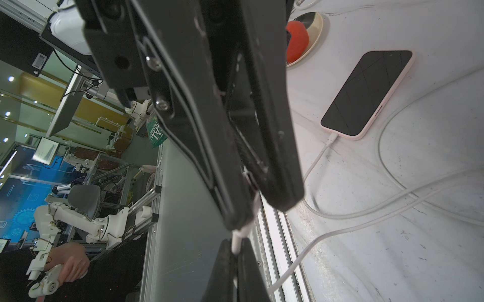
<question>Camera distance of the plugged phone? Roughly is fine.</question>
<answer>0.28 m</answer>
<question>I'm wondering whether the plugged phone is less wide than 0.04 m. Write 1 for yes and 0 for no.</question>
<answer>0</answer>
